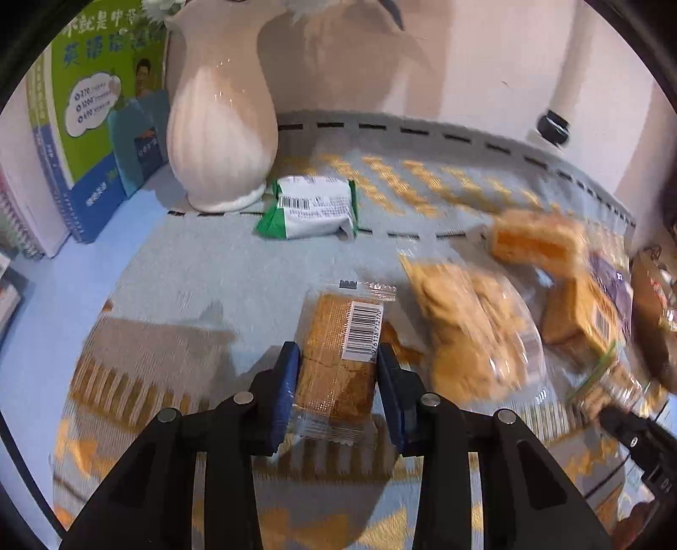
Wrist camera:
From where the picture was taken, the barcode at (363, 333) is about 11.2cm away.
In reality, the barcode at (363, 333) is 1.5cm wide.
